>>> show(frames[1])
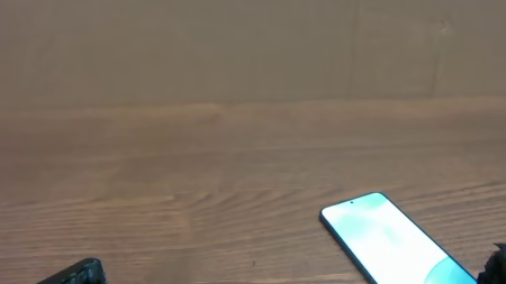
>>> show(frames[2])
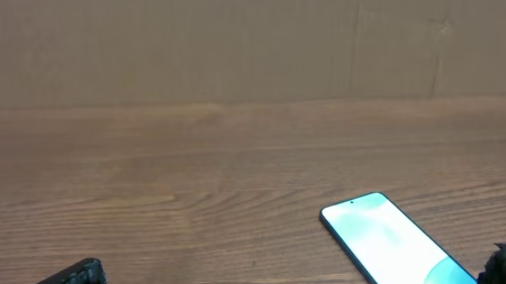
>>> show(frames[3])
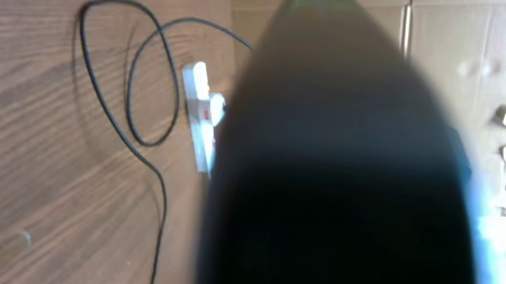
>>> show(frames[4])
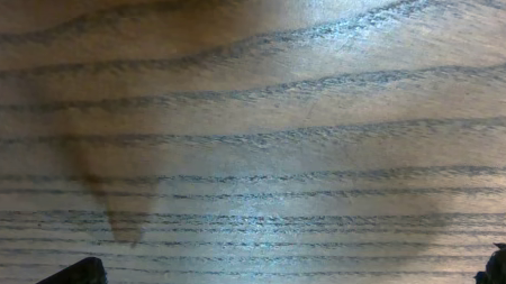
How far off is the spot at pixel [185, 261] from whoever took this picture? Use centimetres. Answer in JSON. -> {"estimate_cm": 11.5}
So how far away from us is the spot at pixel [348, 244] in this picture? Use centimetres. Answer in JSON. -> {"estimate_cm": 11.3}
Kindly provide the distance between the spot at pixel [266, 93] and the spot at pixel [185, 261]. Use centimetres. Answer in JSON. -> {"estimate_cm": 6.0}
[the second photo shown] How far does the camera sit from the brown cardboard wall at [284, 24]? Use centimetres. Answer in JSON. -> {"estimate_cm": 56.9}
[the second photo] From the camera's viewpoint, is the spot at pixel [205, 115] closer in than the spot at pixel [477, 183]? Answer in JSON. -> {"estimate": false}
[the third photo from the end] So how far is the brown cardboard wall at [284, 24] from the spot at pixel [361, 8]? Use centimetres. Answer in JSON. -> {"estimate_cm": 12.1}
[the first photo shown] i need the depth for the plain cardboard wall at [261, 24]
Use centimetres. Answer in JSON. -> {"estimate_cm": 56.9}
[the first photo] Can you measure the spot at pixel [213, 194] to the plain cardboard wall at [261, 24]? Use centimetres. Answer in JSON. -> {"estimate_cm": 29.8}
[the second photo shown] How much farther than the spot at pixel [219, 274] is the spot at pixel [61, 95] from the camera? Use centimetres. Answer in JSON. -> {"estimate_cm": 32.1}
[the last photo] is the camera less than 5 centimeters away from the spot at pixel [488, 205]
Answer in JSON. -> {"estimate": false}
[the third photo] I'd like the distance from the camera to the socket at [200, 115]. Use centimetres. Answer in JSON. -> {"estimate_cm": 65.4}
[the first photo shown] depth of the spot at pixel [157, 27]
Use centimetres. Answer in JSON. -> {"estimate_cm": 57.5}
